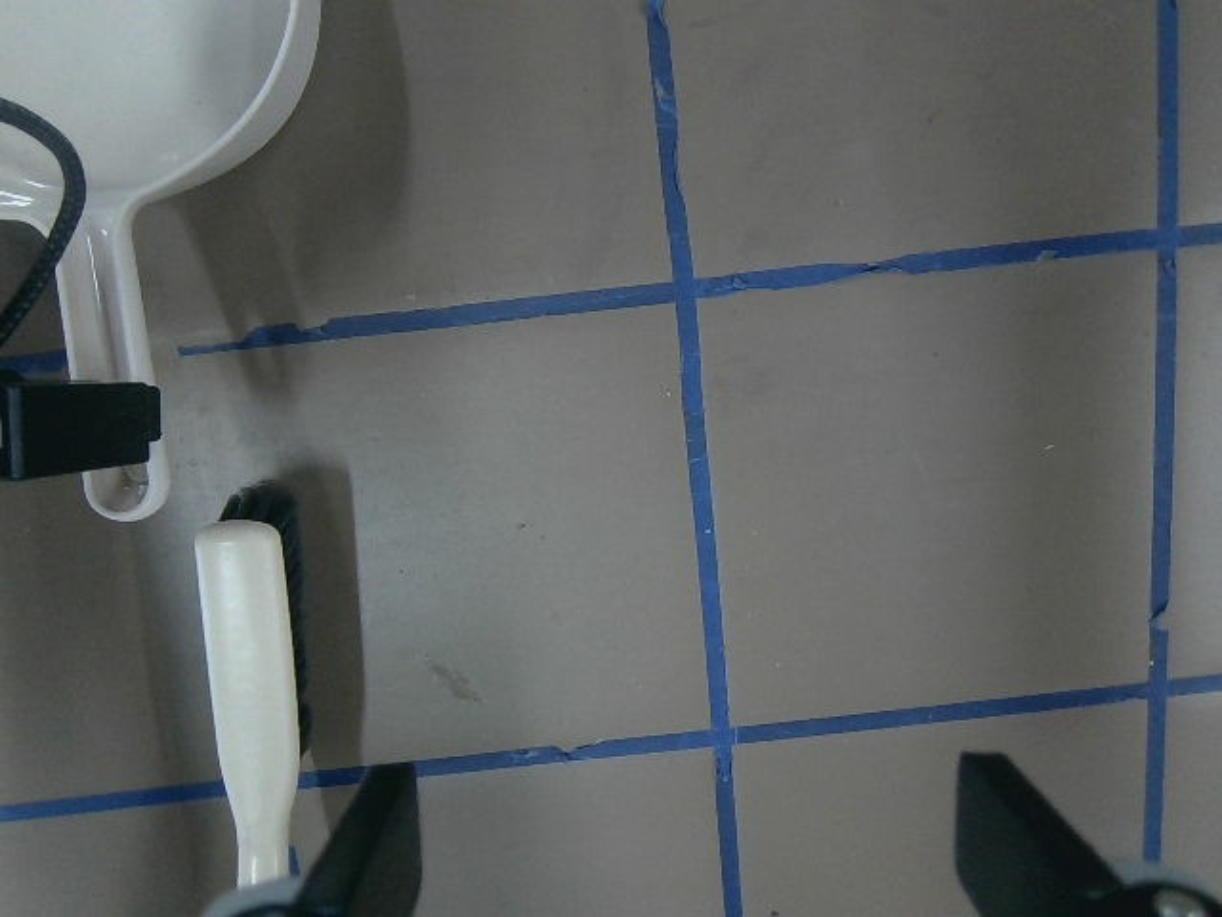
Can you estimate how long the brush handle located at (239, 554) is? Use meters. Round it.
0.17
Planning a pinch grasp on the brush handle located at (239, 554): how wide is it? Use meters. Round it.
0.04
